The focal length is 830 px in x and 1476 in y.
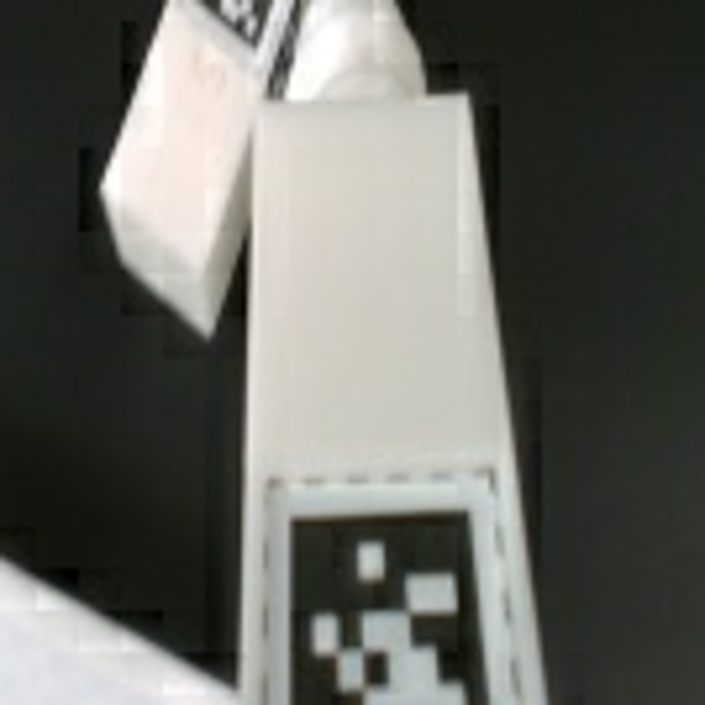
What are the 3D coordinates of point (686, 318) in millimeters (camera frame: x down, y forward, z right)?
(-6, 264, 105)

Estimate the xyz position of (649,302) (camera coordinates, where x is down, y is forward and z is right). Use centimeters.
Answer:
(-0.9, 26.3, 9.3)

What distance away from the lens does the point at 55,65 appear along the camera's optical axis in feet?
0.843

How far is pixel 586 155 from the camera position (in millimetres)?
270

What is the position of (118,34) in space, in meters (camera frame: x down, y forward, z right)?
(-0.056, 0.261, -0.073)

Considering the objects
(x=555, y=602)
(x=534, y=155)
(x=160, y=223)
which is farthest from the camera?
(x=534, y=155)

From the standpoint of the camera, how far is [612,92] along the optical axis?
10.84 inches

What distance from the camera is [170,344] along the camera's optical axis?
0.245 metres

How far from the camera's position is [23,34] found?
0.847 feet

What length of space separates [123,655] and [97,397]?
0.057 metres

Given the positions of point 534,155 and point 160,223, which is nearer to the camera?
point 160,223

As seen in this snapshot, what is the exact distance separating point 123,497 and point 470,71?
0.132m

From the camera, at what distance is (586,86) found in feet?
0.901

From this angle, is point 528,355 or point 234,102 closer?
point 234,102

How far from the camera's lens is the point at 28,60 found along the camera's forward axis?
0.842 feet

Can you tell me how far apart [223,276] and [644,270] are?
13.2 centimetres

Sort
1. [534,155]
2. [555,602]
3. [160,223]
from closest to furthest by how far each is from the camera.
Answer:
[160,223], [555,602], [534,155]

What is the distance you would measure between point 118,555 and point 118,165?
6.1 cm

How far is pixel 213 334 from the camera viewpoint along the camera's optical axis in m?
0.247

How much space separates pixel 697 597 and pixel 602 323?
2.12 inches

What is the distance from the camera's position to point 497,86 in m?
0.271

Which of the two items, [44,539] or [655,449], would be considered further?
[655,449]
